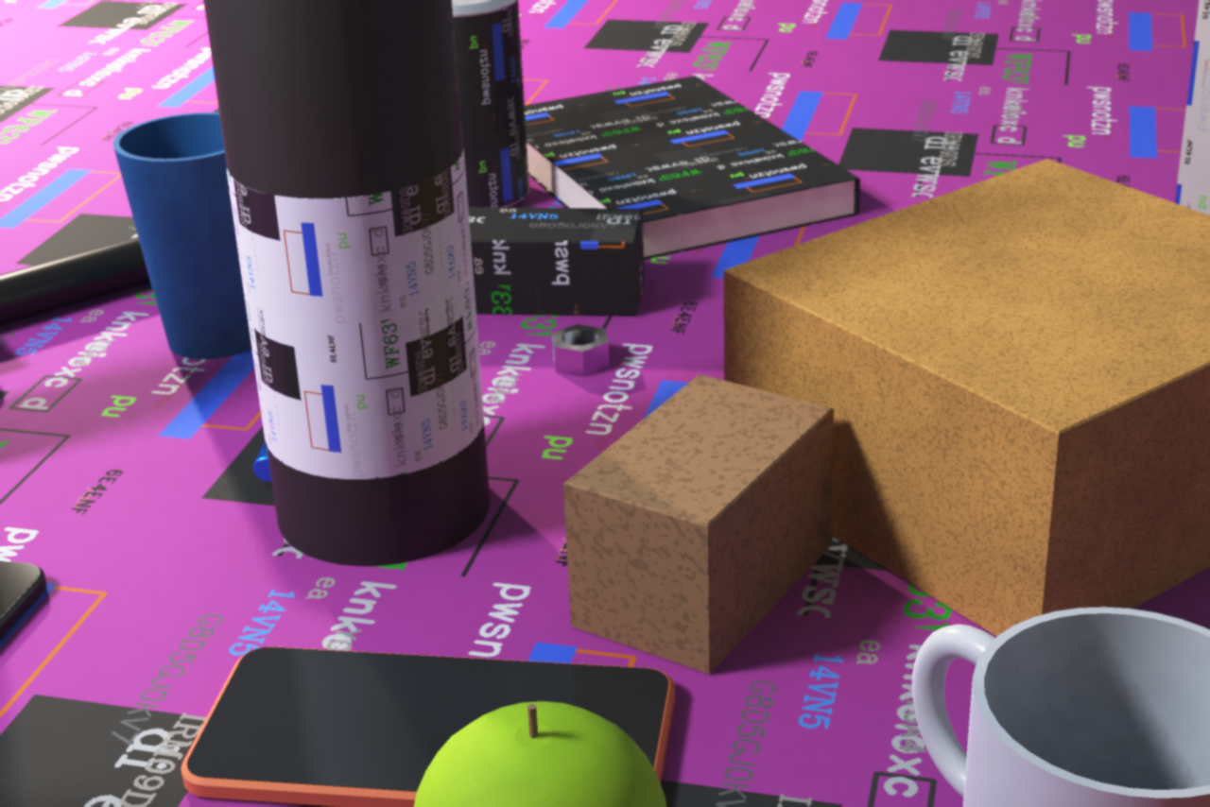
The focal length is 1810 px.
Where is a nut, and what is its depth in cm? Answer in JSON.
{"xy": [580, 350], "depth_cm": 84.5}
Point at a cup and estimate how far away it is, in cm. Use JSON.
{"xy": [187, 231], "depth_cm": 84.2}
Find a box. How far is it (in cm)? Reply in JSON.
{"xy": [1003, 387], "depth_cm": 62.8}
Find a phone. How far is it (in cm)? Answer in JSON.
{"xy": [388, 719], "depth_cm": 61.5}
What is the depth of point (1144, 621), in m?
0.520
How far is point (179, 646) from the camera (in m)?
0.671
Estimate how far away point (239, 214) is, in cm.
66.7
